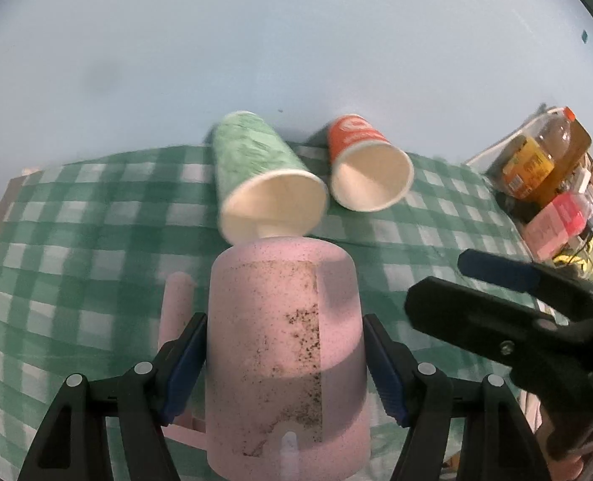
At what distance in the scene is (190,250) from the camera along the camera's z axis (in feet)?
0.69

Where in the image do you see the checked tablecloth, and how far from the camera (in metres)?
(75, 238), 0.182 metres

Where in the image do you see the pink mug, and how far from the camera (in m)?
(285, 356), 0.076 m

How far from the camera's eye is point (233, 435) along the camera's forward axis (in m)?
0.07

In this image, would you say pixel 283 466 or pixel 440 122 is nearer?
pixel 283 466

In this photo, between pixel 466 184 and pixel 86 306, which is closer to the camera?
pixel 86 306

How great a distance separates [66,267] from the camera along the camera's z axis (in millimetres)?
166

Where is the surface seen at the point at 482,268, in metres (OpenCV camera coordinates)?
(0.117, 0.017, 0.131)

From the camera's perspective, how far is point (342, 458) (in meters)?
0.06

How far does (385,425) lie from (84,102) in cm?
43.5

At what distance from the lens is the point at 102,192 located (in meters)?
0.22

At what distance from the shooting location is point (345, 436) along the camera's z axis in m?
0.07

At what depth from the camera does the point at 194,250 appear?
0.21 m

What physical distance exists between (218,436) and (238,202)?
0.17 m

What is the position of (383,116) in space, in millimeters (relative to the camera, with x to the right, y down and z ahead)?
(119, -168, 309)

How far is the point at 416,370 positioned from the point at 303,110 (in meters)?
0.29

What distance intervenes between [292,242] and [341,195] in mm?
186

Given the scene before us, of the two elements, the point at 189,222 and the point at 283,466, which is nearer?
the point at 283,466

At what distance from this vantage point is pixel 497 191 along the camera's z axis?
40.2 cm

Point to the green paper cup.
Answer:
[264, 180]
